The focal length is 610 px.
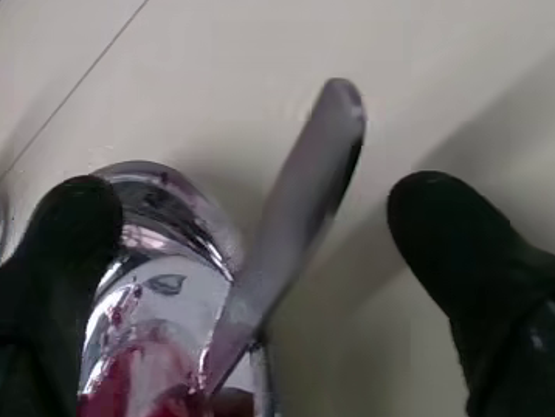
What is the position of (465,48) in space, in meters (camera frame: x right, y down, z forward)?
(0.039, -0.033, 0.130)

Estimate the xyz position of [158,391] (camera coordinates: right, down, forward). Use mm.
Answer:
(-30, 46, 153)

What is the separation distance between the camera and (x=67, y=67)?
0.27 metres

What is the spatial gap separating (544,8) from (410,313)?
0.208 feet

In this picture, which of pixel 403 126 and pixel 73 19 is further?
pixel 73 19

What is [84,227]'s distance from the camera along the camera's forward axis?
0.315 feet

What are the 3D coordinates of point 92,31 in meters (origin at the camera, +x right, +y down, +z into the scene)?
(-0.082, -0.079, 0.263)

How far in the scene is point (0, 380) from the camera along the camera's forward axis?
2.59 inches

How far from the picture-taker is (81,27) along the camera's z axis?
273 mm

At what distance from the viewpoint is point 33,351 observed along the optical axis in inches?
2.82

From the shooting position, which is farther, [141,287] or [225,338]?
[141,287]

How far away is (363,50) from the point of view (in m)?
0.15

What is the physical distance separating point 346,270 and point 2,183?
0.21 m

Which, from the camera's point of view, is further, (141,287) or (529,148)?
(141,287)

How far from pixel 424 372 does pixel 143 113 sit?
139mm

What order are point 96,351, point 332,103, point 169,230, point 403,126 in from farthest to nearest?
point 96,351 → point 169,230 → point 403,126 → point 332,103

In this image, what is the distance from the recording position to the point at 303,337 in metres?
0.13

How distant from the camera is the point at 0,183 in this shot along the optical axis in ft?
0.93

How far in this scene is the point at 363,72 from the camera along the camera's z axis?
14.7 cm

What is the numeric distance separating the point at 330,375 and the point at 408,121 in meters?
0.06

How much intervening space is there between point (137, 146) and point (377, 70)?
9.7 cm

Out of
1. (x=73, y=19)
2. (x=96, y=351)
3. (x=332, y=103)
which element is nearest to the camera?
(x=332, y=103)

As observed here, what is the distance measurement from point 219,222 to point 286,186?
36mm
